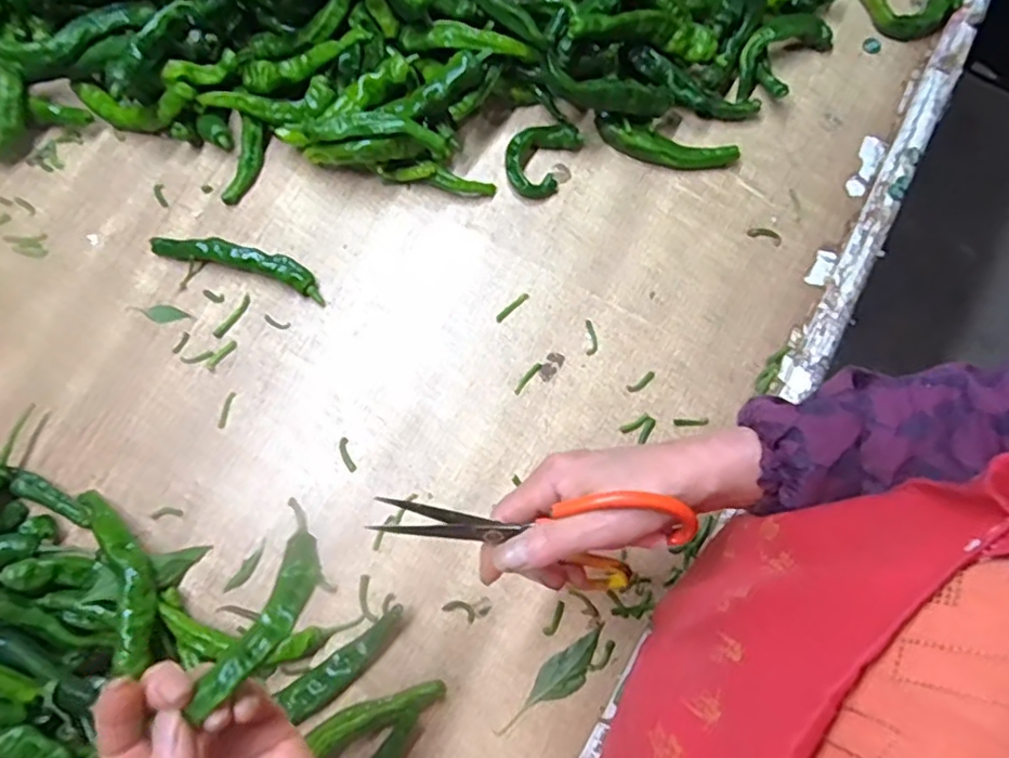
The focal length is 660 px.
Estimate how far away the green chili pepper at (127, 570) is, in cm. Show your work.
Endpoints: (96, 491), (132, 677)
True size ≈ 13.8 cm
Size in the image = √((132 − 96)² + (677 − 491)²) = 189 px
Depth = focal length × true size ÷ size in the image = 660 × 13.8 ÷ 189 = 48.2 cm
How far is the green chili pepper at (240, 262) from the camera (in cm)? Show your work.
Endpoints: (151, 239), (321, 293)
True size ≈ 14.8 cm
Size in the image = √((321 − 151)² + (293 − 239)²) = 178 px
Depth = focal length × true size ÷ size in the image = 660 × 14.8 ÷ 178 = 54.9 cm
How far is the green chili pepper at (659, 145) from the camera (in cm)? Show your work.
Endpoints: (595, 123), (738, 160)
True size ≈ 12.8 cm
Size in the image = √((738 − 595)² + (160 − 123)²) = 148 px
Depth = focal length × true size ÷ size in the image = 660 × 12.8 ÷ 148 = 57.1 cm
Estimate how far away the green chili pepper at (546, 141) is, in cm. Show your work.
Endpoints: (506, 147), (582, 147)
True size ≈ 6.6 cm
Size in the image = 582 − 506 = 76 px
Depth = focal length × true size ÷ size in the image = 660 × 6.6 ÷ 76 = 57.3 cm
